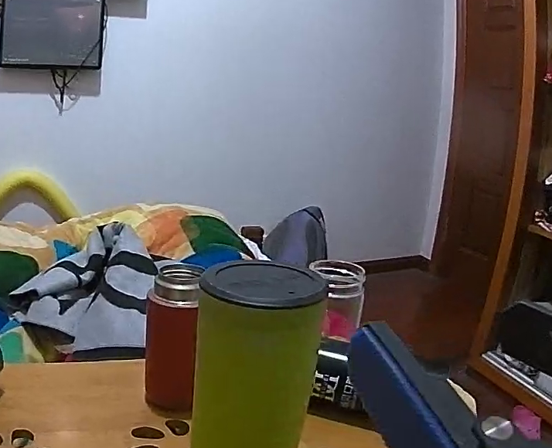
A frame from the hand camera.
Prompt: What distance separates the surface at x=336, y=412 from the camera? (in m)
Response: 0.43

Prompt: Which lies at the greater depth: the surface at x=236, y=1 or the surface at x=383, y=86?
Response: surface at x=383, y=86

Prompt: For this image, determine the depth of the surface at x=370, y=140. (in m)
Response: 2.44

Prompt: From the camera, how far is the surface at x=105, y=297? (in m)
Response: 0.65

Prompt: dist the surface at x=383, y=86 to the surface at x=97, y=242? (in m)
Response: 1.97

